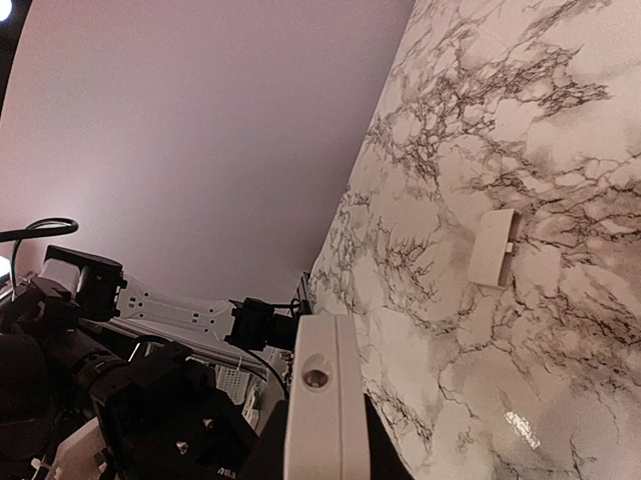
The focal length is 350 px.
Comparing the spot at pixel <173, 113> with the spot at pixel <98, 408>, the nearer to the camera is the spot at pixel <98, 408>.
The spot at pixel <209, 170> lies at roughly 0.72 meters from the camera.
Looking through the camera, the spot at pixel <272, 315> is about 0.59 meters away.
